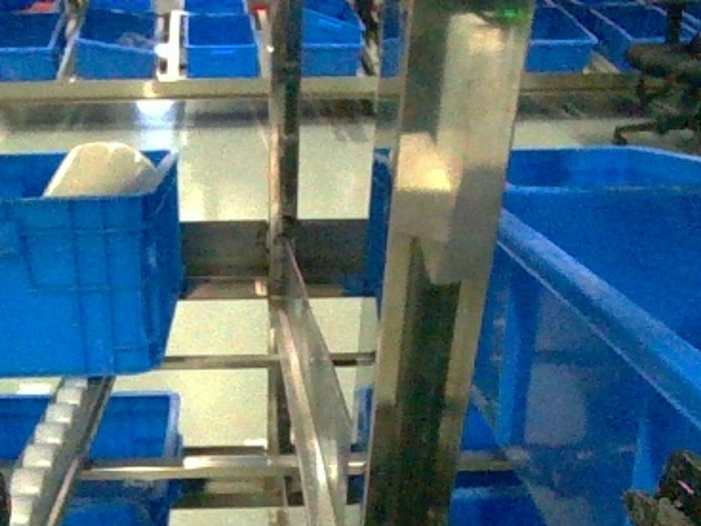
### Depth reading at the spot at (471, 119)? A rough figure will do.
26 cm

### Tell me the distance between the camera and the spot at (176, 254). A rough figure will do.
95 cm

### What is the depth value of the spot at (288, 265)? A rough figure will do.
100 cm

